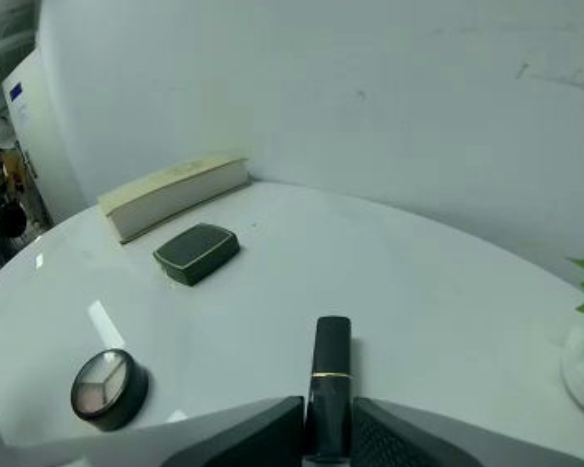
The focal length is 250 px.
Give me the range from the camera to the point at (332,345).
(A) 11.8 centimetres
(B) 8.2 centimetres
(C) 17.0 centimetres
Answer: A
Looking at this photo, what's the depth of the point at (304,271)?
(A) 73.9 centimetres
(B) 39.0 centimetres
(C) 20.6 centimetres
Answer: C
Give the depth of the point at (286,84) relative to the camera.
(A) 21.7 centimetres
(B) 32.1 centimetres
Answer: B
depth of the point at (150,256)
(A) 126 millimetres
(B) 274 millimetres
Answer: B
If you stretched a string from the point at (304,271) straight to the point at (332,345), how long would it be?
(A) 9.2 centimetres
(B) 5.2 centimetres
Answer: A
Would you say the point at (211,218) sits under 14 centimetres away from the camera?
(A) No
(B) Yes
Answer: A
